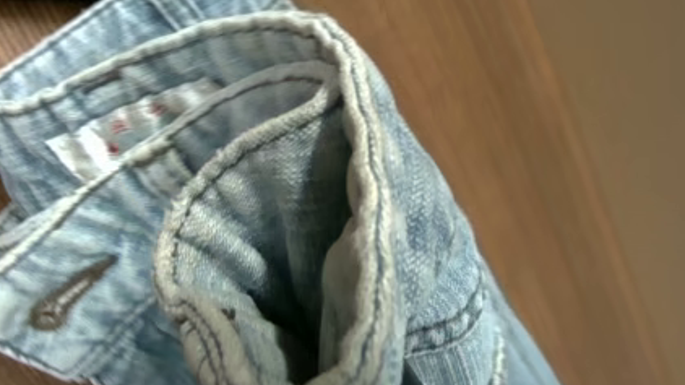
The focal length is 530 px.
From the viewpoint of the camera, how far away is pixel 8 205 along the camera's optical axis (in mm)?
172

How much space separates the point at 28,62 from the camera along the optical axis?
16.8 centimetres

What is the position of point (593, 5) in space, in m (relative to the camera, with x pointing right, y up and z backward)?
(0.191, 0.142, -0.397)

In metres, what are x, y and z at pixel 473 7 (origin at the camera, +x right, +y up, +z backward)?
(0.094, 0.133, -0.374)

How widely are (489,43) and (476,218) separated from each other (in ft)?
0.433

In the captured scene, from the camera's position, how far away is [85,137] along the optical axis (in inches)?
6.36

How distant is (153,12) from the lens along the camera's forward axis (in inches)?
7.21

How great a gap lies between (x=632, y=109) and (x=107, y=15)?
0.397 metres

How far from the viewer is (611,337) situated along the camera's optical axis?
47.1 centimetres

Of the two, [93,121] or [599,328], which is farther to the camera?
[599,328]

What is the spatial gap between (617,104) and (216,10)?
35.7cm

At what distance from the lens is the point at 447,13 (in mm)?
353

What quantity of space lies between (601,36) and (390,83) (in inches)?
8.11

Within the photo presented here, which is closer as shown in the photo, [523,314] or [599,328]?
[523,314]

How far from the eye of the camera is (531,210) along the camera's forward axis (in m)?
0.402

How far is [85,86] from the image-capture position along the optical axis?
0.524 feet

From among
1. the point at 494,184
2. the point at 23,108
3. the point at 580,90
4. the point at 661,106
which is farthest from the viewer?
the point at 580,90

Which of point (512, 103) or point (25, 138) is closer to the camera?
point (25, 138)

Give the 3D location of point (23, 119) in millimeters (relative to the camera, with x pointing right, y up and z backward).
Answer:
(-99, 23, -158)

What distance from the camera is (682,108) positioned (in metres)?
0.398

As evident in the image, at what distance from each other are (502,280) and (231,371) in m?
0.324

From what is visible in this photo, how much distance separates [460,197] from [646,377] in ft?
1.060

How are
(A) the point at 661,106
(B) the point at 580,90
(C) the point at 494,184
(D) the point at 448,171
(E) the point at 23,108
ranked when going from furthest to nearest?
(B) the point at 580,90
(A) the point at 661,106
(C) the point at 494,184
(D) the point at 448,171
(E) the point at 23,108
